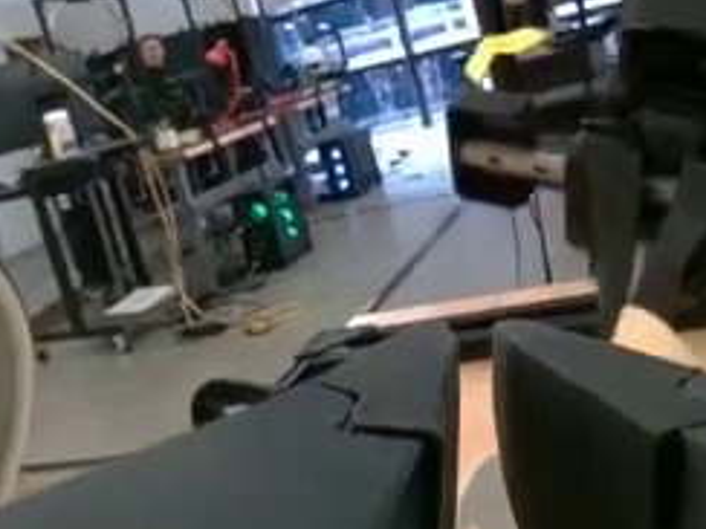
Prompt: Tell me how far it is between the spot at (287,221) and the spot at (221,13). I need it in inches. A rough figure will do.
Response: 49 inches

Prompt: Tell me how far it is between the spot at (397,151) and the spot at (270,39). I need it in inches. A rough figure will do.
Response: 36 inches

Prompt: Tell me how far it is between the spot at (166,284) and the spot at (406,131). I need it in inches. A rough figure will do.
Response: 60 inches

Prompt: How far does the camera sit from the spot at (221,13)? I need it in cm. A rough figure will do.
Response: 508 centimetres

